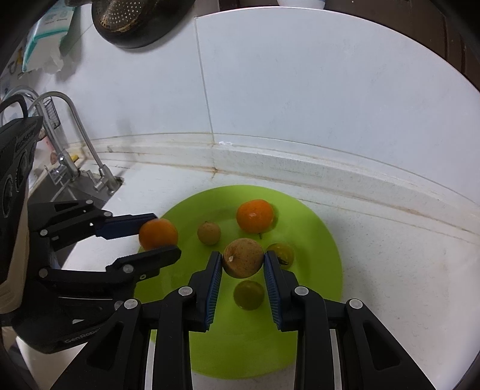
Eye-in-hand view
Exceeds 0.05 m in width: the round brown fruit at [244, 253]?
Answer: no
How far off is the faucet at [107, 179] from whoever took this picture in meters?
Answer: 0.298 m
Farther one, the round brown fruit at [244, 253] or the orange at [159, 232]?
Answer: the orange
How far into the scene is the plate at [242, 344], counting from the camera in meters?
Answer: 0.127 m
